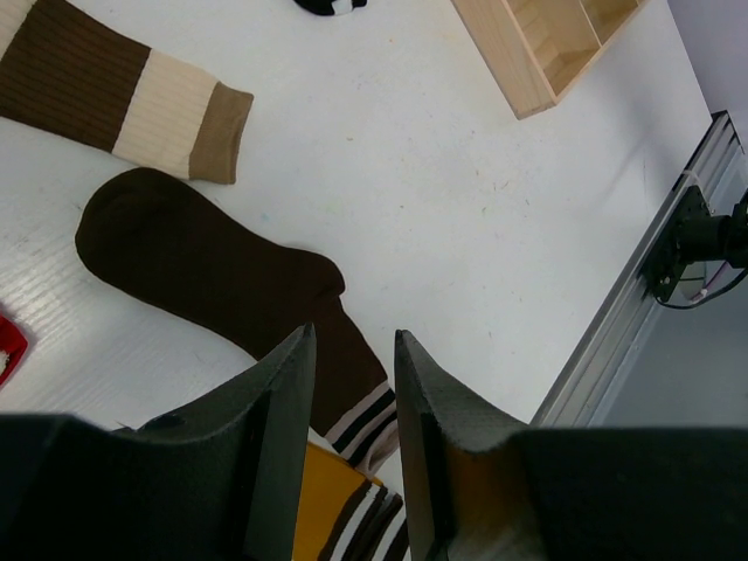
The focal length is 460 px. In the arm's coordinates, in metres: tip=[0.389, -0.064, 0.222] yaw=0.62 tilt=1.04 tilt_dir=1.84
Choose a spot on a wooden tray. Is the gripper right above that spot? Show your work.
Wooden tray: at (520, 43)
Spot straight below the gripper: (220, 321)
Error right in the picture ≈ 0.262 m
Error up in the picture ≈ 0.269 m
Picture right, in the arm's axes = (cos(yaw), sin(yaw)) = (cos(0.62), sin(0.62)) = (0.814, 0.581)
Picture up, in the arm's axes = (-sin(yaw), cos(yaw)) = (-0.581, 0.814)
Move = error right × picture right + error up × picture up = 0.262 × (0.814, 0.581) + 0.269 × (-0.581, 0.814) = (0.057, 0.371) m
New position = tip + move = (0.389, -0.064) + (0.057, 0.371) = (0.446, 0.307) m
Length of the move = √(0.057² + 0.371²) = 0.375 m
Lined up (within 0.02 m)? 0.375 ≥ 0.02, so no
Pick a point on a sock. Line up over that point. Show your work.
Sock: at (78, 81)
Spot straight below the gripper: (220, 321)
Error right in the picture ≈ -0.093 m
Error up in the picture ≈ 0.150 m
Picture right, in the arm's axes = (cos(yaw), sin(yaw)) = (cos(0.62), sin(0.62)) = (0.814, 0.581)
Picture up, in the arm's axes = (-sin(yaw), cos(yaw)) = (-0.581, 0.814)
Move = error right × picture right + error up × picture up = -0.093 × (0.814, 0.581) + 0.150 × (-0.581, 0.814) = (-0.163, 0.068) m
New position = tip + move = (0.389, -0.064) + (-0.163, 0.068) = (0.226, 0.004) m
Length of the move = √((-0.163)² + 0.068²) = 0.177 m
Lined up to begin with (within 0.02 m)? 0.177 ≥ 0.02, so no
